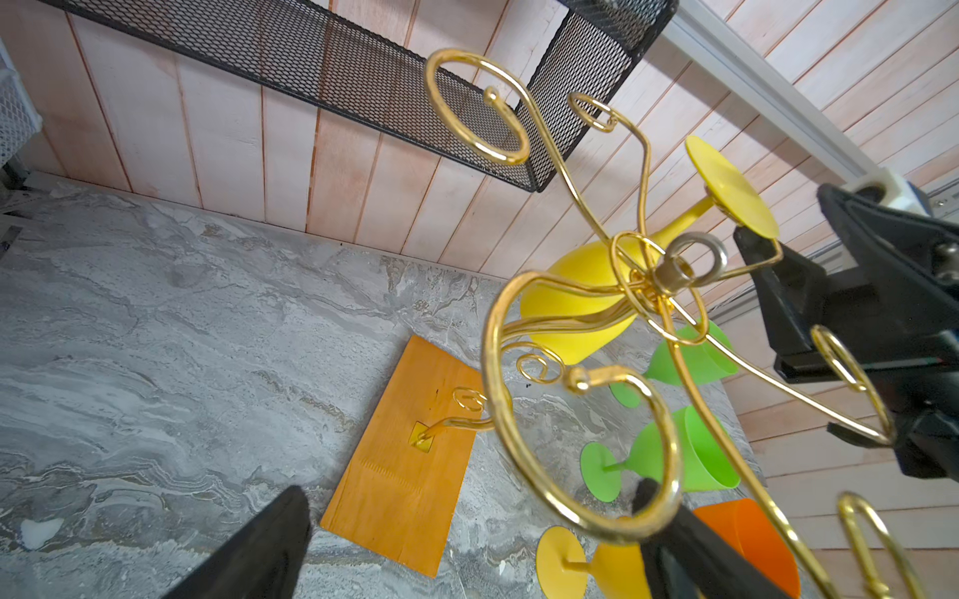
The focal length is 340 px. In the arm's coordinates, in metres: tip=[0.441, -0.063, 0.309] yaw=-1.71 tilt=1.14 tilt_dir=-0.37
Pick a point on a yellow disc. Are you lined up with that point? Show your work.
Yellow disc: at (734, 194)
Where the gripper would land if it went straight down: (335, 543)
Offset right in the picture ≈ 0.141 m
Offset up in the picture ≈ 0.143 m
Picture right, in the arm's axes = (cos(yaw), sin(yaw)) = (cos(-1.71), sin(-1.71)) = (-0.139, -0.990)
Picture up, in the arm's axes = (-sin(yaw), cos(yaw)) = (0.990, -0.139)
Move = offset right · picture right + offset up · picture up = 0.141 · (-0.139, -0.990) + 0.143 · (0.990, -0.139) = (0.122, -0.159) m
Goal = tip + move = (0.441, -0.063) + (0.122, -0.159) = (0.563, -0.222) m
Length of the move = √(0.122² + (-0.159)²) = 0.200 m
Lined up (within 0.02 m)? 0.200 ≥ 0.02, so no
